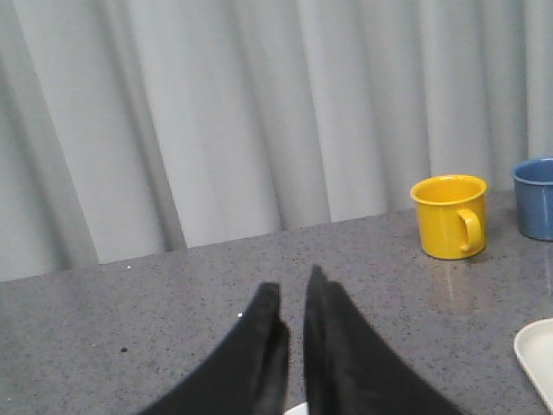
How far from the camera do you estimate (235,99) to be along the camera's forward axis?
0.675m

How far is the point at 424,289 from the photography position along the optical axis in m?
0.538

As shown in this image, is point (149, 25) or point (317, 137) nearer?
point (149, 25)

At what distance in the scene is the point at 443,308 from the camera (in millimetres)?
502

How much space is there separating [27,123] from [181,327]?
1.125 feet

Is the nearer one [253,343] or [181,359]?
[253,343]

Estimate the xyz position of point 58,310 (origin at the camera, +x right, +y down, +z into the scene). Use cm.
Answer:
(-25.3, 11.9, 66.2)

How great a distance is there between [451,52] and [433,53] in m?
0.022

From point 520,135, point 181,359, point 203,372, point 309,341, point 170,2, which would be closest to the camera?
point 203,372

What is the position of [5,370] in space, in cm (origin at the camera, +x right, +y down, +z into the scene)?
(-26.6, 15.9, 56.3)

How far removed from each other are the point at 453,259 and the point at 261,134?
282mm

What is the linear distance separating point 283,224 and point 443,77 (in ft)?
0.923

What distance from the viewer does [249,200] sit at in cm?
72.6

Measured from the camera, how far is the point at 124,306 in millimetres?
638

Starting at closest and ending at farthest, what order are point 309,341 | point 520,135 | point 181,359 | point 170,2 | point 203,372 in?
point 203,372, point 309,341, point 181,359, point 170,2, point 520,135

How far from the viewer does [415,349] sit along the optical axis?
17.99 inches

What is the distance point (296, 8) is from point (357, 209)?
10.36 inches

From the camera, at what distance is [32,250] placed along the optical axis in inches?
29.58

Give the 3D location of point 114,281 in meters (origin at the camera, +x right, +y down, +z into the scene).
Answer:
(-0.201, 0.092, 0.703)

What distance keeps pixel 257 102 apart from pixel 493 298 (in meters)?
0.364

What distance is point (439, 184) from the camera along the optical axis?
1.993ft

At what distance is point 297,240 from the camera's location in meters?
0.705

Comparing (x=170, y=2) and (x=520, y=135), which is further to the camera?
(x=520, y=135)
